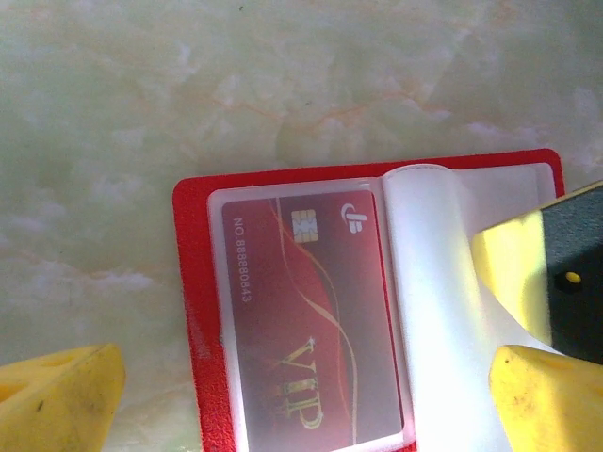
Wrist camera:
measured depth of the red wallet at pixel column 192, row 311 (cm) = 12.0
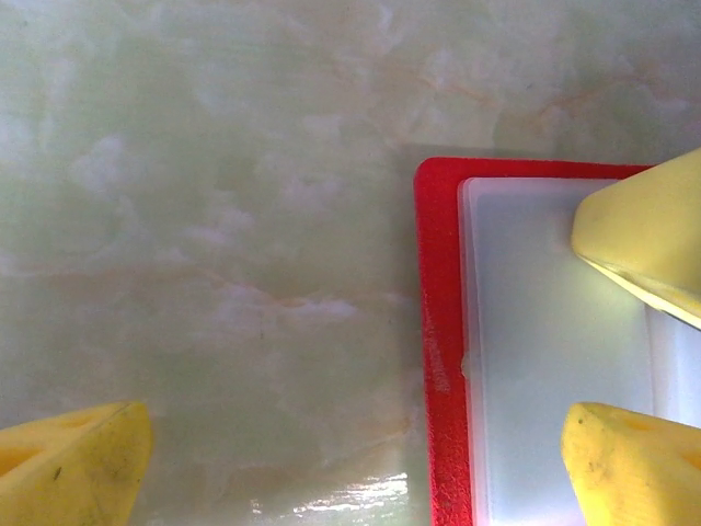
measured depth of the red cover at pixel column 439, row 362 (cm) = 11.0
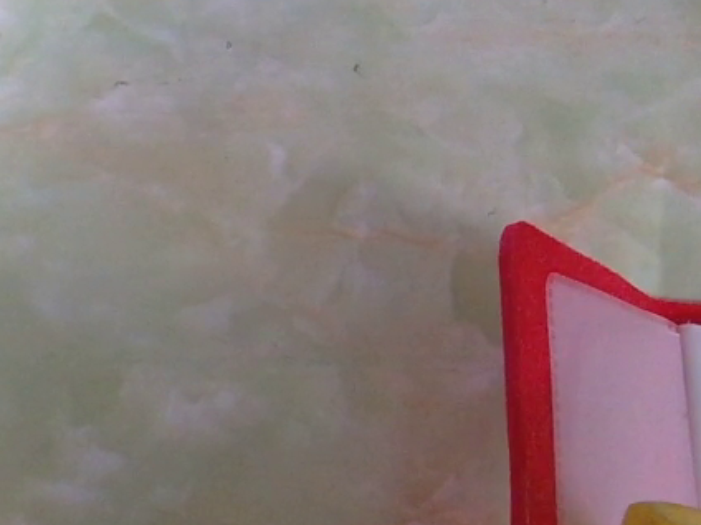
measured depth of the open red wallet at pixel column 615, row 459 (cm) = 10.8
